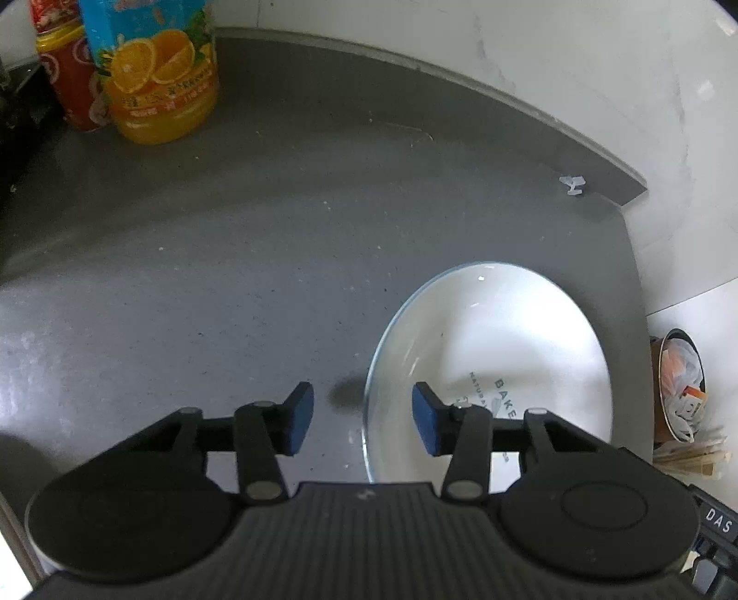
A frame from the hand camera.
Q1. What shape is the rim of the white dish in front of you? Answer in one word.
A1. Round

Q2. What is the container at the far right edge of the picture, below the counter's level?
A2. A trash bin

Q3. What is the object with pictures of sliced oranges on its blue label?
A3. It is a bottle of orange drink.

Q4. distance from camera to the counter at column 231, row 277? Reply in plain English.
A4. The counter at column 231, row 277 sits 0.182m from the camera.

